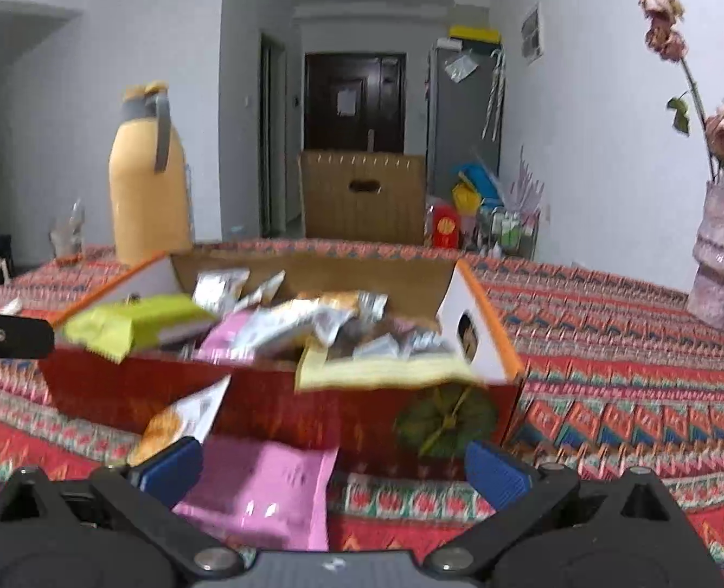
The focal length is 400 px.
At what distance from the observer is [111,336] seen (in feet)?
0.693

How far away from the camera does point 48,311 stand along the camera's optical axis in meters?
0.426

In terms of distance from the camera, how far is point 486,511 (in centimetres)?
19.4

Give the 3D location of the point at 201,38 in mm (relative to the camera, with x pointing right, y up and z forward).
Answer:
(-1082, 1868, 2292)

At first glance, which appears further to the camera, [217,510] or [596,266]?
[596,266]

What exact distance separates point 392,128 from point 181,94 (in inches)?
105.93

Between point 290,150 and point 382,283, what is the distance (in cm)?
430.5

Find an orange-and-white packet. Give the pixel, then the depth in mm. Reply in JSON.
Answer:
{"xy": [182, 415], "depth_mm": 197}

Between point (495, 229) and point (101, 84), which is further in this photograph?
point (101, 84)

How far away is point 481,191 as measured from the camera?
8.472 feet

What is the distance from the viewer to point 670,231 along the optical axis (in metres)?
0.819

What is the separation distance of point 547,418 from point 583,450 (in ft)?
0.138

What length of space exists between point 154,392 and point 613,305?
0.600 meters

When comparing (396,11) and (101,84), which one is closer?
(101,84)

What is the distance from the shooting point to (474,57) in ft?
8.505

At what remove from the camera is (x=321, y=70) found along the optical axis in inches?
169.83

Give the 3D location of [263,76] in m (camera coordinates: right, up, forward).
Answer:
(-0.874, 2.072, 3.312)

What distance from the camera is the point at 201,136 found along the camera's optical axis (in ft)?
8.404
